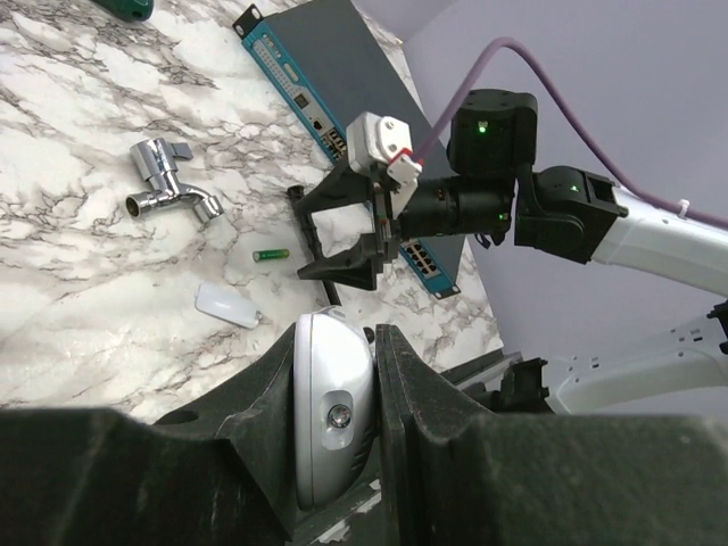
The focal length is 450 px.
Which has the larger distance to the camera, pixel (580, 32) or pixel (264, 34)?
Pixel (580, 32).
Say whether pixel (523, 106) sits closer to the lens than pixel (232, 292) does.
Yes.
I wonder if pixel (561, 311) is further away from the camera than pixel (659, 249).
Yes.
Distance of pixel (561, 311) relative to pixel (580, 32)? In centimeters, please.
Approximately 51.3cm.
Find the real distance, not the image one, between pixel (449, 196) and pixel (659, 249). In centimeters, please.
Approximately 18.5cm.
Can you tell how far pixel (449, 196) is from the camera? In centimeters, please.
Approximately 40.0cm.
Now find how far pixel (232, 292) is from pixel (264, 34). In centimeters, please.
Approximately 33.1cm.
